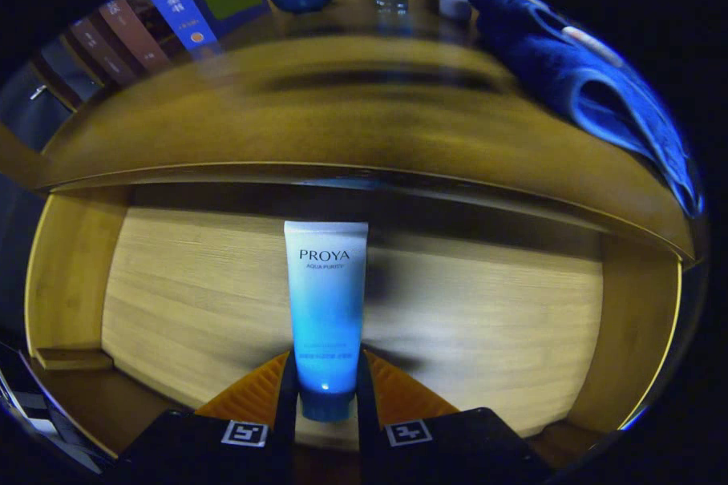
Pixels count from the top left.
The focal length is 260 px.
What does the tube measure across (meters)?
0.032 meters
